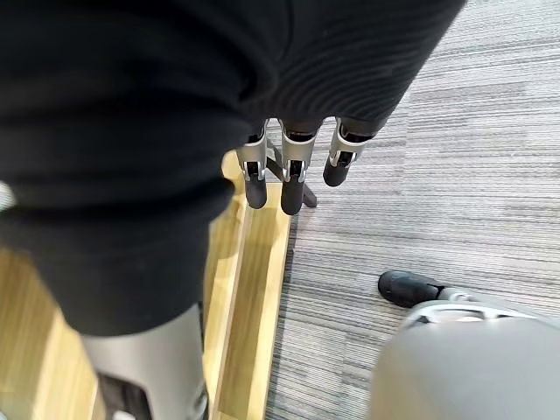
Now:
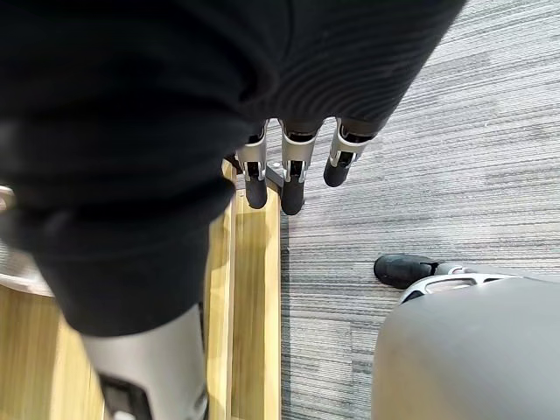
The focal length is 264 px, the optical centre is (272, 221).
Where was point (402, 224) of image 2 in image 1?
[413, 242]
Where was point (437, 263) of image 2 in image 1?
[443, 287]
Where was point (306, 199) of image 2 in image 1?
[318, 202]
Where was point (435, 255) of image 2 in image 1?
[442, 279]
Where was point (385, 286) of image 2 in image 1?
[386, 302]
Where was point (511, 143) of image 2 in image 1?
[535, 178]
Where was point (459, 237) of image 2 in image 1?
[469, 264]
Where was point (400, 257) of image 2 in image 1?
[406, 275]
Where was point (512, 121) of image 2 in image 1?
[539, 155]
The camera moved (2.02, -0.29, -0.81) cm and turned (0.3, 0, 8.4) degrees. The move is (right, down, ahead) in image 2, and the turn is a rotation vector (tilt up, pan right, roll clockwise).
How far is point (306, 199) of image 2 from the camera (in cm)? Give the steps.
Same point in image 1: (318, 202)
Lens distortion: small
Without the rotation = (318, 202) rotated by (-0.3, 0, -8.4) degrees = (315, 197)
Disparity in x = 315 − 306 = 9 px, too small to triangulate
Depth ≈ 61.0 cm
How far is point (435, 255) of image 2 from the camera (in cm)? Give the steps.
Same point in image 1: (442, 279)
Lens distortion: small
Without the rotation = (442, 279) rotated by (-0.3, 0, -8.4) degrees = (449, 255)
Disparity in x = 449 − 435 = 14 px
Pixels from centre = 449 − 272 = 177 px
Depth = (focal length × move right − pixels from centre × move ahead) / disparity = (264 × 2.02 − 177 × (-0.81)) / 14 = (533.28 − (-143.37)) / 14 = 676.65 / 14 = 48.3 cm
